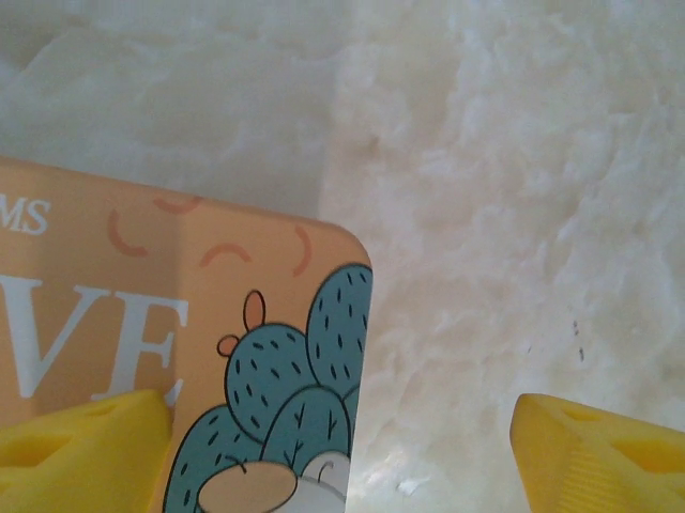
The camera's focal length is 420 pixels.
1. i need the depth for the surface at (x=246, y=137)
17.9 centimeters.
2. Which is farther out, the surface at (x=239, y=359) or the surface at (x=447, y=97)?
The surface at (x=447, y=97).
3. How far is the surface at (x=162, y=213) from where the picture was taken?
9.1 centimeters.
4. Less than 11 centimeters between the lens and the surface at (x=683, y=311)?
No.
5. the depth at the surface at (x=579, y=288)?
22.4 centimeters.
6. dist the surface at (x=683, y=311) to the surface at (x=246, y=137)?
26.5 centimeters.
